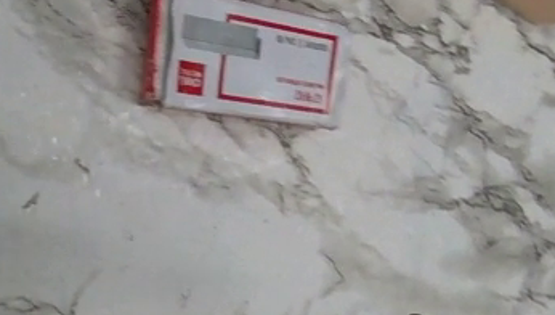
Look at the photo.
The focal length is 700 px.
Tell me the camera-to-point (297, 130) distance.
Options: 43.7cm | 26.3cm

26.3cm

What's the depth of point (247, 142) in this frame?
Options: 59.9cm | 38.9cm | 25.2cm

25.2cm

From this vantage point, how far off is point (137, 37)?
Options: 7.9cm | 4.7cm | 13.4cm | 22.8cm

22.8cm

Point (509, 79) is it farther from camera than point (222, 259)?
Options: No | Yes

Yes

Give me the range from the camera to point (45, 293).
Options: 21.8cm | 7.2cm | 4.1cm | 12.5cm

21.8cm

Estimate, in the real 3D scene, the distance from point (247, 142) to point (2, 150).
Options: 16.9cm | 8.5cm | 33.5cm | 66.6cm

8.5cm

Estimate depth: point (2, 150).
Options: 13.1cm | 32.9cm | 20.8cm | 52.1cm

20.8cm

